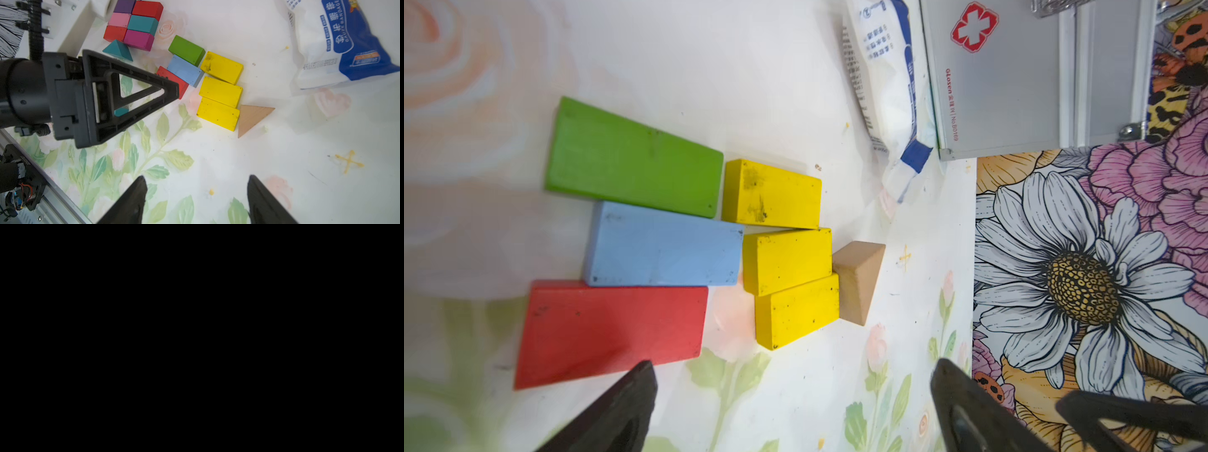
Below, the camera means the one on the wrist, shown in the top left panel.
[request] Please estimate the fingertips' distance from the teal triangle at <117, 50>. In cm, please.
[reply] 28.4 centimetres.
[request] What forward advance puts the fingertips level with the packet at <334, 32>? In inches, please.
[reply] 4.8 inches.
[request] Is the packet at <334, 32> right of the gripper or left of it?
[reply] Right.
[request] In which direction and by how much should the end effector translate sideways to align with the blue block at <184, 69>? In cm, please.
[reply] 2.1 centimetres left.
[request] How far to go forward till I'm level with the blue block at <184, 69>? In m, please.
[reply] 0.181 metres.
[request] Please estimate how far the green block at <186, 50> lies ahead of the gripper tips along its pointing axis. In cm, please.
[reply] 20.0 centimetres.
